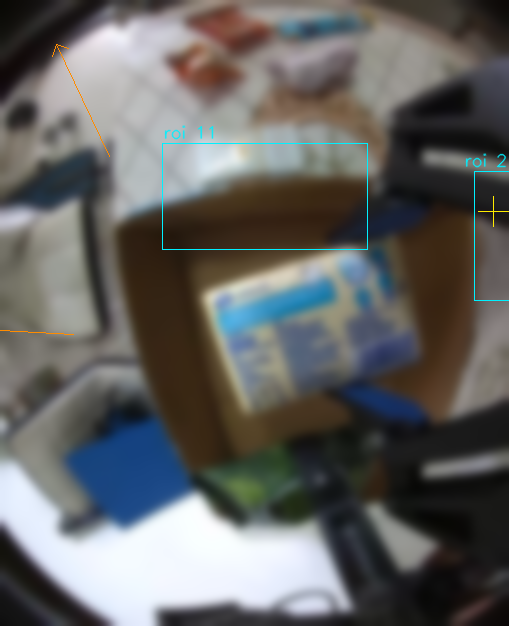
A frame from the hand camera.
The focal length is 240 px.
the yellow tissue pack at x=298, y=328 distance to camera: 10 centimeters
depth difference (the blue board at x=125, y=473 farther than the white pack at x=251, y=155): 29 centimeters
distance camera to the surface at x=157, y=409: 16 centimeters
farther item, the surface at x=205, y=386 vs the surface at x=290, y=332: the surface at x=205, y=386
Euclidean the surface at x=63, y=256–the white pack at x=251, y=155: 67 centimeters
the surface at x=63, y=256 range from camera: 52 centimeters
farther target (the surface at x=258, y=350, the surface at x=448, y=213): the surface at x=448, y=213
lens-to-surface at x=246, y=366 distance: 10 centimeters
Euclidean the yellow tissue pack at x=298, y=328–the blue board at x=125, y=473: 73 centimeters
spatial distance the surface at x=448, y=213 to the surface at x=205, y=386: 30 centimeters
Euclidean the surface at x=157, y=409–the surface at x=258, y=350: 11 centimeters
